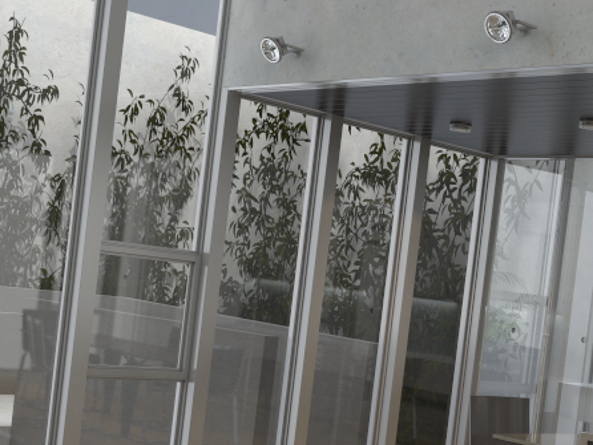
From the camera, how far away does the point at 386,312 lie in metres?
8.89

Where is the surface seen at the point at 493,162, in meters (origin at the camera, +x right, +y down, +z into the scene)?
(1.59, -0.48, 9.50)

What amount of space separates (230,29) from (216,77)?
318 millimetres

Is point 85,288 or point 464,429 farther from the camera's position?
point 464,429

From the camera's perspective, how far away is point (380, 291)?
8.84 m

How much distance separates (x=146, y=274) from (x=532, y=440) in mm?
2603

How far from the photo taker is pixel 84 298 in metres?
7.07

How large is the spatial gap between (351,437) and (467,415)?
1184 millimetres

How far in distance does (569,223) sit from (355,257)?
1.66 metres

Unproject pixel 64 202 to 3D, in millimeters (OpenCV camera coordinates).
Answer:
(-1369, -112, 7091)

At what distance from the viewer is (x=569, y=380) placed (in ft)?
28.5

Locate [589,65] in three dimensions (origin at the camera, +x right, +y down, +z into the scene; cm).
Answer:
(138, -74, 557)

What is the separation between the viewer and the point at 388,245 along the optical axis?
8877 millimetres

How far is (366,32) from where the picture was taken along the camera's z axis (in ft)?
22.2

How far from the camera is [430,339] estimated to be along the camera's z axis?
30.2 ft

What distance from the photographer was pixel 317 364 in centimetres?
845

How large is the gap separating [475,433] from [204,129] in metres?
2.62

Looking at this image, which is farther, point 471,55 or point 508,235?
point 508,235

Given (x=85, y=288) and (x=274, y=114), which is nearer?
(x=85, y=288)

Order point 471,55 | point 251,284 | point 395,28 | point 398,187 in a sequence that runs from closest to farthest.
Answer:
point 471,55
point 395,28
point 251,284
point 398,187

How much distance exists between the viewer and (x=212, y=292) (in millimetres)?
7674

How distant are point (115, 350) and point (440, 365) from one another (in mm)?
3027

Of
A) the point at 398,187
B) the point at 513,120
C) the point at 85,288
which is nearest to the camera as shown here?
the point at 85,288
